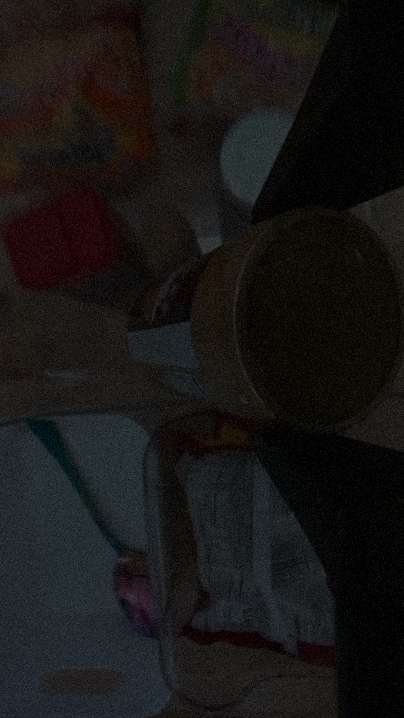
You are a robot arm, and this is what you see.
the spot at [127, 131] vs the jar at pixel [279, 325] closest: jar at pixel [279, 325]
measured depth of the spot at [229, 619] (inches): 8.4
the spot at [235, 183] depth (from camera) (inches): 7.1
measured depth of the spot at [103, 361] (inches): 12.0
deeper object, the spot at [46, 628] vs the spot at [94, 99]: spot at [46, 628]
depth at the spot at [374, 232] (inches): 3.7
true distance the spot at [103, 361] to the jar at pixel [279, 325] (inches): 9.4
